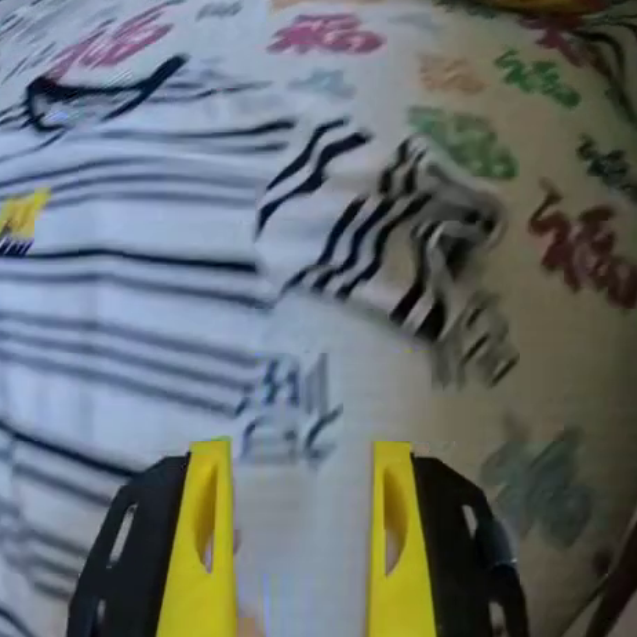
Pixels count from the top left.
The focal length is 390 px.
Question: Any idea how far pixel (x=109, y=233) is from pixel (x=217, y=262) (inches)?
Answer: 3.5 in.

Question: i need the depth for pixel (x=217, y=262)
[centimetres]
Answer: 24.3 cm.

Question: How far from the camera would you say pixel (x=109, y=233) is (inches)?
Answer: 10.1 in.

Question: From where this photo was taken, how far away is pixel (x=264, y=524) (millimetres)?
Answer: 182 mm.

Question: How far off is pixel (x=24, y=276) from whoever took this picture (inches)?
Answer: 9.9 in.

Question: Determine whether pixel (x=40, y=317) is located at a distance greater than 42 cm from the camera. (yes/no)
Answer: No.

